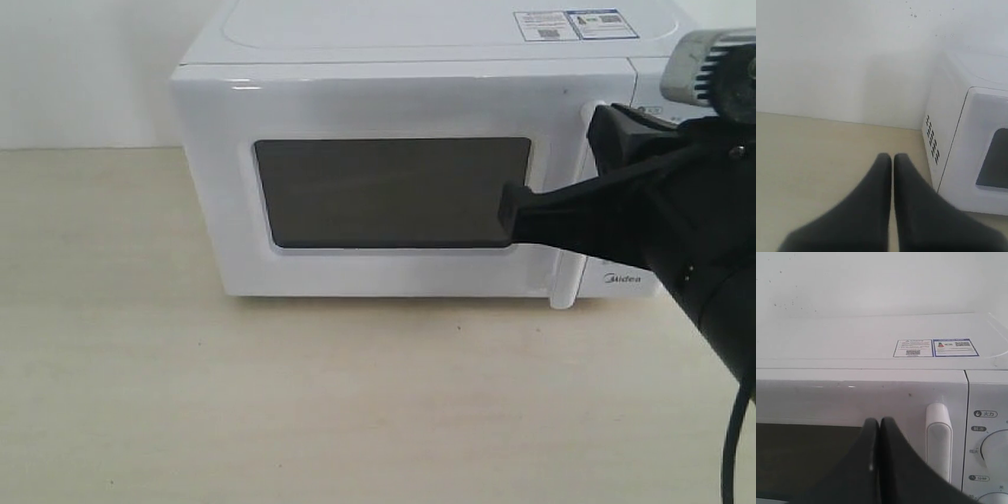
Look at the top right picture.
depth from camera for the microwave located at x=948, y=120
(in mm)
483 mm from the camera.
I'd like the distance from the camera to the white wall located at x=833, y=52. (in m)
It's about 0.641 m away.
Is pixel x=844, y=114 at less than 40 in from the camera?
yes
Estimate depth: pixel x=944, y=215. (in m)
It's 0.066 m away.
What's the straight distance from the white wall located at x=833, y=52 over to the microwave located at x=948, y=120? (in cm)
33.9 cm or so.
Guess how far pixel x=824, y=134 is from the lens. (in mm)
It's roughly 675 mm from the lens.
